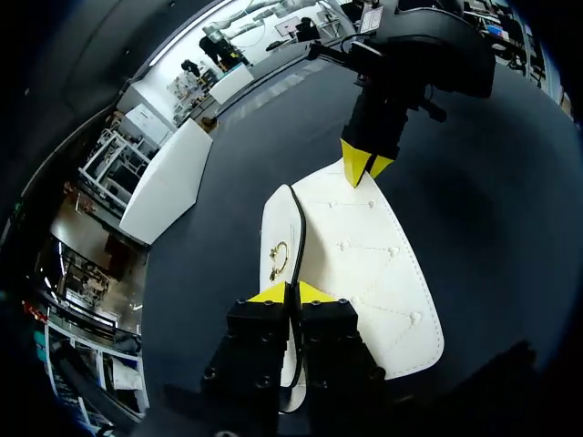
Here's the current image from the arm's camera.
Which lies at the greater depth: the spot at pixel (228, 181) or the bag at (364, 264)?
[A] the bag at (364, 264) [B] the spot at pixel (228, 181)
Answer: [B]
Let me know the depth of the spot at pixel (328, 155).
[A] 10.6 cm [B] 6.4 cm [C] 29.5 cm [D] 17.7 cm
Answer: [C]
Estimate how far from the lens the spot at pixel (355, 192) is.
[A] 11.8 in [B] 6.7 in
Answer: [B]
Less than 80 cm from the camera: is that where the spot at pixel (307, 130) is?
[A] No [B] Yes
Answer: [B]
